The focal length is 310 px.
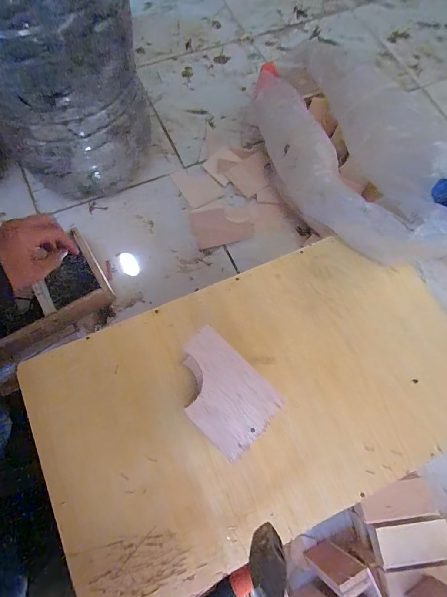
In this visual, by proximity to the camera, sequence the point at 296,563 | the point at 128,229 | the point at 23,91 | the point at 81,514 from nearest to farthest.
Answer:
the point at 81,514 < the point at 23,91 < the point at 296,563 < the point at 128,229

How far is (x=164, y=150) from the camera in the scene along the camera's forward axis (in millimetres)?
635

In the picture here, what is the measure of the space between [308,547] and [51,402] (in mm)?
399

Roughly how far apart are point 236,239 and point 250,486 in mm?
403

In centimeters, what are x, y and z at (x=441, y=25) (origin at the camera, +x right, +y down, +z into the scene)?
(55.7, -69.8, 84.4)

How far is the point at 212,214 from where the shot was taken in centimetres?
58.5

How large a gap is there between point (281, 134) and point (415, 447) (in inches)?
18.03

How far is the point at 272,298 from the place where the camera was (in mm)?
419

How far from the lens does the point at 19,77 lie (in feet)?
1.15

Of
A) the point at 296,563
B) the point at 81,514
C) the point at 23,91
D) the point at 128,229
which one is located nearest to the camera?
the point at 81,514

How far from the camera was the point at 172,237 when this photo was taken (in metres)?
0.57

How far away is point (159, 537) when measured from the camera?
0.31 m

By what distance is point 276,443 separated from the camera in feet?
1.15

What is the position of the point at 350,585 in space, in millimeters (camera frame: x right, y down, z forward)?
(143, 328, 352)

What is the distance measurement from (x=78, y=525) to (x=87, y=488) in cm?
3.6

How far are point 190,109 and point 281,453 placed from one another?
0.68m

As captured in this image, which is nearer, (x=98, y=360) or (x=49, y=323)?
(x=98, y=360)

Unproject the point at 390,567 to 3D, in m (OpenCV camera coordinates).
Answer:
(0.200, 0.325, 0.377)

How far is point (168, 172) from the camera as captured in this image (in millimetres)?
618

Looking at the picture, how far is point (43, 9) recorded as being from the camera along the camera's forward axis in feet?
1.02

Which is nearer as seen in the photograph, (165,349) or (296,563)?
(165,349)

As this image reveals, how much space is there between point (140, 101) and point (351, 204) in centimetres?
35.7

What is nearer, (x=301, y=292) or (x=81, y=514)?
(x=81, y=514)
